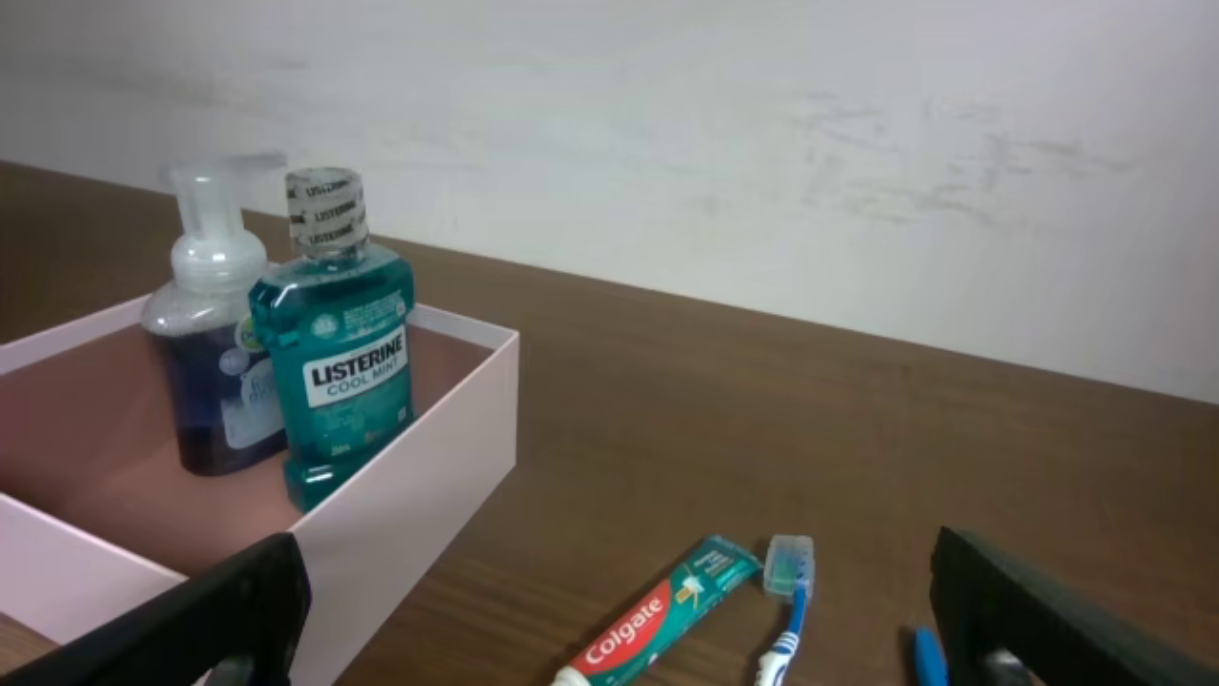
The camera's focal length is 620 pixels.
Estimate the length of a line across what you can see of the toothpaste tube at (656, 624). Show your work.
Physical size: about 2.2 cm
Opposite edges: (639, 604), (673, 643)
Size in pixels = sqrt((673 - 639)^2 + (643 - 604)^2) = 52 px
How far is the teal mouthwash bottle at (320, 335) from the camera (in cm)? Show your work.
Physical size: about 6.4 cm
Opposite edges: (265, 347), (405, 319)
Size in pixels = sqrt((405 - 265)^2 + (347 - 319)^2) = 143 px
Depth = focal length * physical size / size in pixels = 620 * 6.4 / 143 = 27.7 cm
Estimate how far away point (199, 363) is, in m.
0.31
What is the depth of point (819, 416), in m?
0.46
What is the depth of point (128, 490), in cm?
33.3
